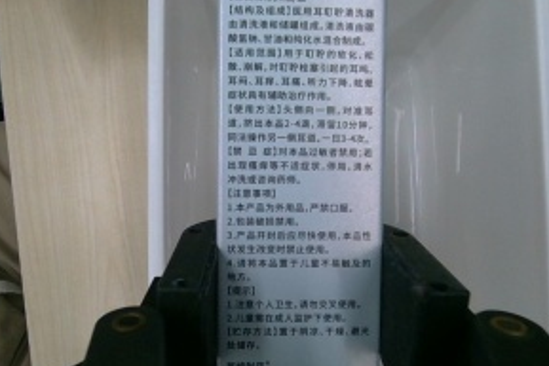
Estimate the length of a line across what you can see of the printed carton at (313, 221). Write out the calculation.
True size ≈ 3.7 cm
Edge pixels: (217, 221), (380, 222)
Apparent size = √((380 − 217)² + (222 − 221)²) = 163 px
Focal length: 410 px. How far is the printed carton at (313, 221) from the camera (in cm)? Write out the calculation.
Depth = focal length × true size ÷ apparent size = 410 × 3.7 ÷ 163 = 9.3 cm
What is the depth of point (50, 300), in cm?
30.7
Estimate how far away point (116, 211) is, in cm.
31.0
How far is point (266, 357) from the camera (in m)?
0.092
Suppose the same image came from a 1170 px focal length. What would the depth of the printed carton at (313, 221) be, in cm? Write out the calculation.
Depth = focal length × true size ÷ apparent size = 1170 × 3.7 ÷ 163 = 26.6 cm
